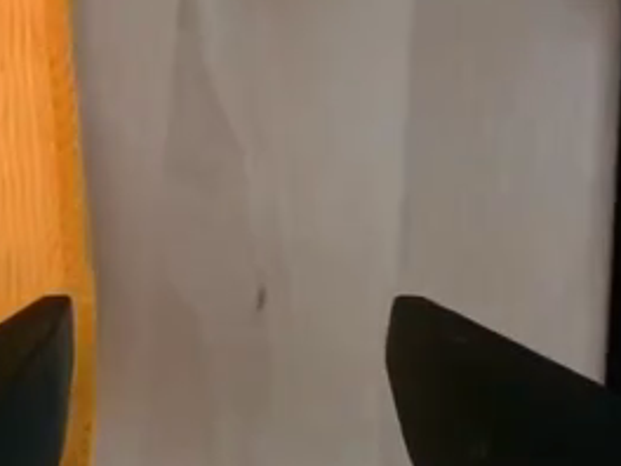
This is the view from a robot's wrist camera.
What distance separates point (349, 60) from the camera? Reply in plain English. The z-distance from the camera to point (349, 60) is 15.4 cm.
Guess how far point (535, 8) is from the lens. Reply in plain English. From the viewpoint of this photo, point (535, 8) is 16.7 cm away.
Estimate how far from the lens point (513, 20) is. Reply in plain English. In camera coordinates, point (513, 20) has a depth of 16.6 cm.
